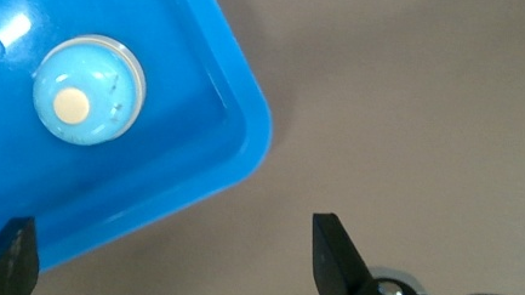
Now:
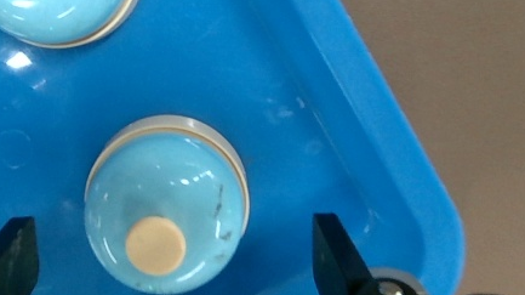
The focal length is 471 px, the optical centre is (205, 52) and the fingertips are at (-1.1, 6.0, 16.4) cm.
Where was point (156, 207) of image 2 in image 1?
[74, 84]
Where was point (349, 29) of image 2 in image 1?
out of view
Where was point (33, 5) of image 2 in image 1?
out of view
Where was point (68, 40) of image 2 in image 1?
out of view
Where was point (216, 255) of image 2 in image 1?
[111, 118]
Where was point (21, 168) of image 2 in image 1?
out of view
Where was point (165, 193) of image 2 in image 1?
[80, 77]
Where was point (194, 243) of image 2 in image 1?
[96, 107]
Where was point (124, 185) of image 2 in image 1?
[57, 71]
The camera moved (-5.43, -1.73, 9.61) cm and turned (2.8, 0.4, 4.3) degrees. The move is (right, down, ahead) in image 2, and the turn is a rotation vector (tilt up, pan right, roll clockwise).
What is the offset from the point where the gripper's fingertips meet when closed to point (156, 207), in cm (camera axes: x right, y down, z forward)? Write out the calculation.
Match in image 1: (74, 84)
Lens distortion: small
Corrected for the turn = (74, 84) rotated by (-2.8, -0.4, -4.3) degrees = (73, 117)
Shift in y = 117 - 207 = -90 px
Pixels from centre = 117 - 52 = 65 px
Depth = (focal length · move down - pixels from centre · move ahead) / shift = (471 · (-1.73) - 65 · 9.61) / (-90) = (-814.83 - 624.65) / (-90) = -1439.48 / (-90) = 16.0 cm
Right of the camera = (x - centre x) · depth / focal length = (156 - 205) · 16.0 / 471 = -1.7 cm
Down from the camera = (y - centre y) · depth / focal length = (207 - 52) · 16.0 / 471 = 5.3 cm
Offset = (right, down, depth) - fingertips = (-1.7, 5.3, 16.0) - (-1.1, 6.0, 16.4) = (-0.6, -0.7, -0.4) cm
Would closing now pinch that exact spot? yes
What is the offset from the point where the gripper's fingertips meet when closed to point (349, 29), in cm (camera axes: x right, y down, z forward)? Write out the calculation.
Match in image 1: out of view, so can't triangulate
Estimated depth ≈ 15.9 cm
Right of the camera = (x - centre x) · depth / focal length = (349 - 205) · 15.9 / 471 = 4.9 cm
Down from the camera = (y - centre y) · depth / focal length = (29 - 52) · 15.9 / 471 = -0.8 cm
Offset = (right, down, depth) - fingertips = (4.9, -0.8, 15.9) - (-1.1, 6.0, 16.4) = (6.0, -6.8, -0.5) cm
Would closing now pinch that exact spot? no
